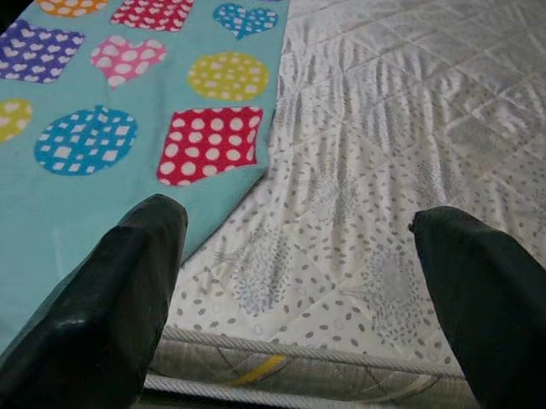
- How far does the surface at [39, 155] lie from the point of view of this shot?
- Roughly 44.6 cm from the viewpoint.
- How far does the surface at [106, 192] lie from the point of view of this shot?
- Roughly 41.9 cm from the viewpoint.
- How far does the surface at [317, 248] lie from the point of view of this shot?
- Roughly 40.5 cm from the viewpoint.
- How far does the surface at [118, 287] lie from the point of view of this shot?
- Roughly 6.1 cm from the viewpoint.
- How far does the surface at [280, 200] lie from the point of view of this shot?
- Roughly 43.9 cm from the viewpoint.
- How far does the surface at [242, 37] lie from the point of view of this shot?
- Roughly 64.3 cm from the viewpoint.
